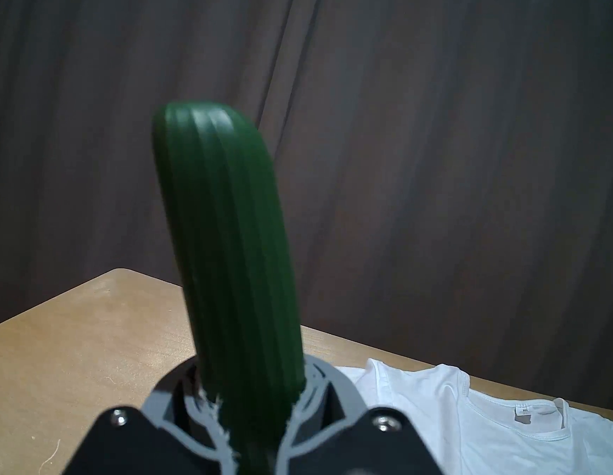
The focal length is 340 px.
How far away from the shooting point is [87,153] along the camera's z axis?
101.4 centimetres

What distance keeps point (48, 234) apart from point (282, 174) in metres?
0.848

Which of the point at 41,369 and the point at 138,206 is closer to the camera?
the point at 41,369

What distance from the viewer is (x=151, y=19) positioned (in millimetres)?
951

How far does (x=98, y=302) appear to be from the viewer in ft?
1.258

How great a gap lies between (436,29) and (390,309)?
2.847ft

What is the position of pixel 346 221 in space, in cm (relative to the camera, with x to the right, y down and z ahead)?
(12.6, -5.1, 108.0)

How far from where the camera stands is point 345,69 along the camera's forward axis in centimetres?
100.4

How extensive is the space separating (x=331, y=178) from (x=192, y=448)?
101.8cm

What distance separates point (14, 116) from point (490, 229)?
1.622 m

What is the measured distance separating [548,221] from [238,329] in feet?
4.065

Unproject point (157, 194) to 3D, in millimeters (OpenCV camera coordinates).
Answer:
(-469, -141, 1041)

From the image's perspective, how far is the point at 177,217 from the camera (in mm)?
79

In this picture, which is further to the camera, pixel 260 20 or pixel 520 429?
pixel 260 20

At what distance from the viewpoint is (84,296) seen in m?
0.385

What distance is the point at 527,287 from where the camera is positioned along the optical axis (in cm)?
109.1

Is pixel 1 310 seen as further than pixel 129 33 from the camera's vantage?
Yes

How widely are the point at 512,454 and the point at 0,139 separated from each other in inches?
61.72

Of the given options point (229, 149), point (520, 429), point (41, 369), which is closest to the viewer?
point (229, 149)

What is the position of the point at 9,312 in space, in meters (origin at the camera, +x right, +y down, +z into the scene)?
(-1.152, 0.287, 1.106)

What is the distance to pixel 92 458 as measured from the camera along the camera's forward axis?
2.30 inches

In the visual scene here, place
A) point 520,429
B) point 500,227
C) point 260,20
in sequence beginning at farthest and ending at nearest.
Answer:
1. point 500,227
2. point 260,20
3. point 520,429

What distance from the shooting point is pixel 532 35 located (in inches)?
38.91
